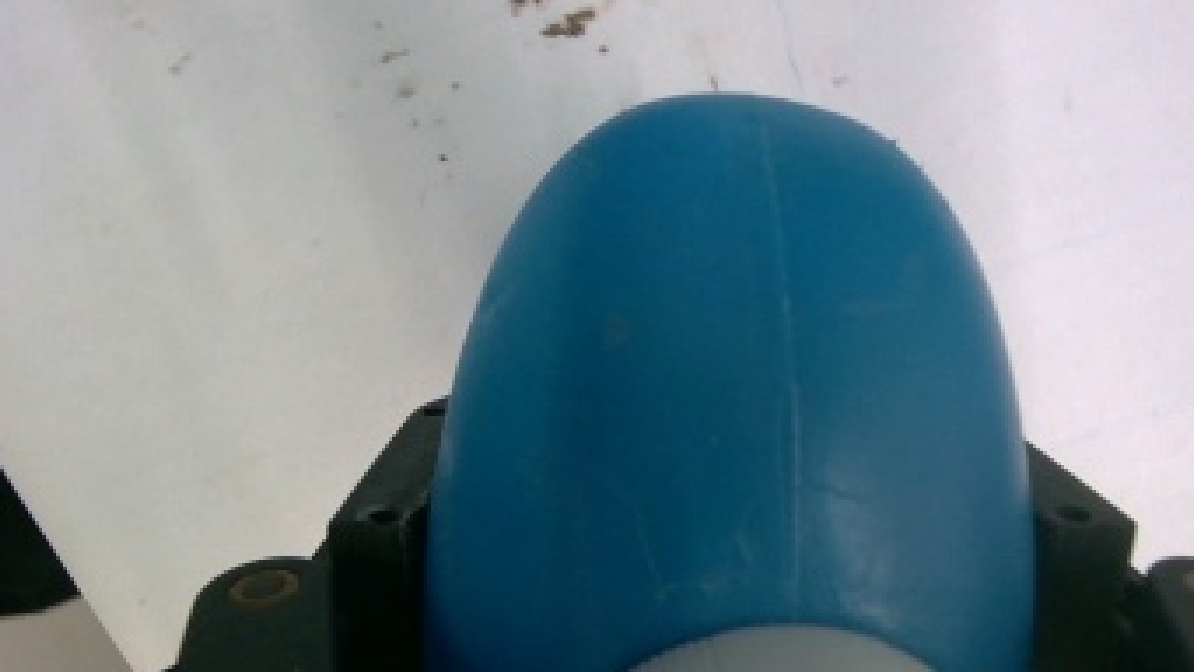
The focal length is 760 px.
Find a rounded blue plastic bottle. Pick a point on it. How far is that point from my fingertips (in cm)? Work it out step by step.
Where the fingertips would meet: at (681, 460), depth ≈ 11.2 cm
Rounded blue plastic bottle: at (733, 456), depth ≈ 6.8 cm
Ahead = object depth − fingertip depth = 6.8 − 11.2 = -4.4 cm
Right of the fingertips ≈ 0.1 cm
Down from the fingertips ≈ -0.4 cm
Straight-line distance = √(ahead² + right² + down²) = √((-4.4)² + 0.1² + (-0.4)²) = 4.4 cm
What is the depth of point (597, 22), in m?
0.227
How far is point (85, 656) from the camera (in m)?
0.294
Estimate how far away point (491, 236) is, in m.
0.245
